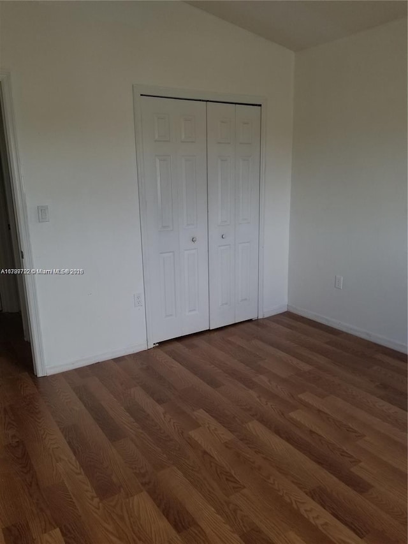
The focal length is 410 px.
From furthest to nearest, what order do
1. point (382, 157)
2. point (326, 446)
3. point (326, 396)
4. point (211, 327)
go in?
point (211, 327)
point (382, 157)
point (326, 396)
point (326, 446)

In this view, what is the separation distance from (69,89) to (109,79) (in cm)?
30

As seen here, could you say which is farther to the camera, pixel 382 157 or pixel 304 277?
pixel 304 277

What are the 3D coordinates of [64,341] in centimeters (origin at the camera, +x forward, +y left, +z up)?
(304, 103, -52)

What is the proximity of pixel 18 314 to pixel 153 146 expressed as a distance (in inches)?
94.3

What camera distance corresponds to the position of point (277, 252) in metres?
4.11

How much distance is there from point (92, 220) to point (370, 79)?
2.39m

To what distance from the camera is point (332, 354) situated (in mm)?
3256

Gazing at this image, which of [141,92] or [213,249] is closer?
[141,92]

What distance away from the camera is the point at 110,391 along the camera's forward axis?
277 centimetres

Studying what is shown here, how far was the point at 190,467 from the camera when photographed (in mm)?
2041

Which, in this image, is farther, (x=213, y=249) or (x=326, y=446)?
(x=213, y=249)

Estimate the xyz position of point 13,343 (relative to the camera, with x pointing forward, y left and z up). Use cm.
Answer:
(355, 165, -62)

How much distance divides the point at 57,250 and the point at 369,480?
2.35 m

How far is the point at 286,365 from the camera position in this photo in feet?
10.2

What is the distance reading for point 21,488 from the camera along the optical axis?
1927mm

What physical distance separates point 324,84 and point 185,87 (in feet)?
4.09

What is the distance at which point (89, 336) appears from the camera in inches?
124

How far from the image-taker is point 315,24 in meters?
3.14

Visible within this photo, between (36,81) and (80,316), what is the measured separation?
1.63 metres

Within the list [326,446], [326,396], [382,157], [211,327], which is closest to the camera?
[326,446]

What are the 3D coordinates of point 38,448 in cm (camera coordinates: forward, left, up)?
(221, 89, -95)

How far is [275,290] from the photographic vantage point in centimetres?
418
